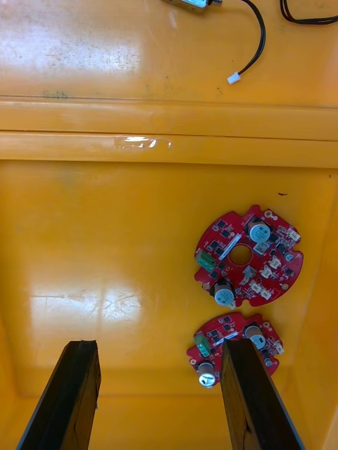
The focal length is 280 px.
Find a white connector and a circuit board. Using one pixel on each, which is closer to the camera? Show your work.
White connector: at (236, 77), depth ≈ 19.5 cm
Circuit board: at (274, 264), depth ≈ 23.8 cm
Depths: 19.5 < 23.8
Closer to the camera: white connector
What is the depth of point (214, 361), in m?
0.281
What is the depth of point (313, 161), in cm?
15.6
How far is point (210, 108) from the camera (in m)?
0.146
